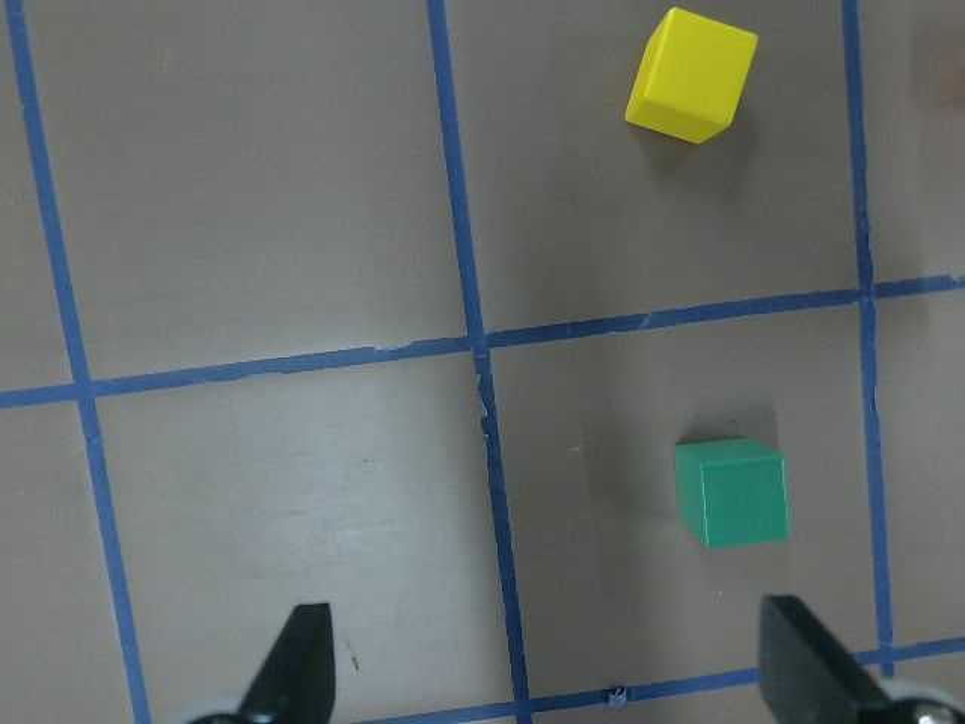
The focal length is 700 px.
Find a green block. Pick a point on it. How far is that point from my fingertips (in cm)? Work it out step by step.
Where the fingertips would meet: at (540, 615), depth ~ 16.0 cm
Green block: at (732, 483), depth ~ 39.5 cm
Forward = object depth - fingertip depth = 39.5 - 16.0 = 23.5 cm
Right of the fingertips ~ 12.6 cm
Down from the fingertips ~ 0.9 cm
Straight-line distance = sqrt(forward**2 + right**2 + down**2) = sqrt(23.5**2 + 12.6**2 + 0.9**2) = 26.7 cm
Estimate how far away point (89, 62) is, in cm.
40.8
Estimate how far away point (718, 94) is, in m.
0.371
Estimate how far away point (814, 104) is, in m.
0.424
